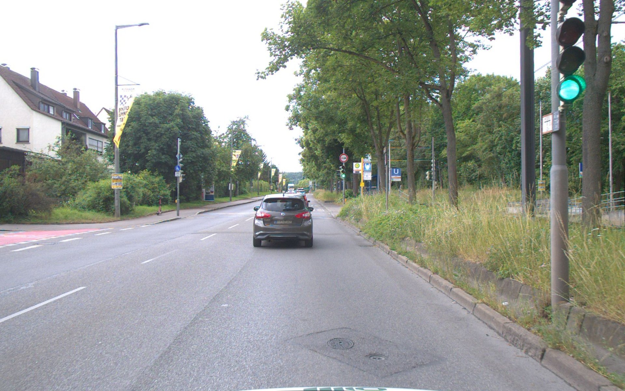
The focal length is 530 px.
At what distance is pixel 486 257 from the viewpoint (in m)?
8.44

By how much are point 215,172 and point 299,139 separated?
13.5 metres

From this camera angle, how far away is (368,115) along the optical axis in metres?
30.2

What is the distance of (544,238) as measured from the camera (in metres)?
6.68

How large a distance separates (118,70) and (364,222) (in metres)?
18.0

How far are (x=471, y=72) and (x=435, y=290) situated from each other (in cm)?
1603

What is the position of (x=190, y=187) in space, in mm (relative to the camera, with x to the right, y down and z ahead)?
(-14233, -516, 58789)

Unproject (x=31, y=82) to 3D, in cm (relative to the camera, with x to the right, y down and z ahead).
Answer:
(-2850, -1039, 5229)

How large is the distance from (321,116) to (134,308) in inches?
968

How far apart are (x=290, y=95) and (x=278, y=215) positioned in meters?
16.1

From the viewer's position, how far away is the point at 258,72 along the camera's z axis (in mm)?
16470

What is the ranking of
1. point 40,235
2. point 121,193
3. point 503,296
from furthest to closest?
point 121,193 → point 40,235 → point 503,296

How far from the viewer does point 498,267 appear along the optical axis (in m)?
7.48

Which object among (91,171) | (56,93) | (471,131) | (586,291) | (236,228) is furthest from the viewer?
(471,131)

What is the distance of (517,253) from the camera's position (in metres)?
7.19

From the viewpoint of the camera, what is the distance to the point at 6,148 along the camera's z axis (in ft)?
131

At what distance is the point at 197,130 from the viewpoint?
157ft

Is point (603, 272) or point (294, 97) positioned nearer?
point (603, 272)

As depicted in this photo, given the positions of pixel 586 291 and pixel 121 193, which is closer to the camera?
pixel 586 291

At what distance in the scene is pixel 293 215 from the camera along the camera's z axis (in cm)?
1474

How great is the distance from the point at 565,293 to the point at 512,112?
49440mm

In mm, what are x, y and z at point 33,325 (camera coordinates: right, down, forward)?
(-3362, 1500, 6222)

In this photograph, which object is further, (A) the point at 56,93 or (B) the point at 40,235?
(A) the point at 56,93
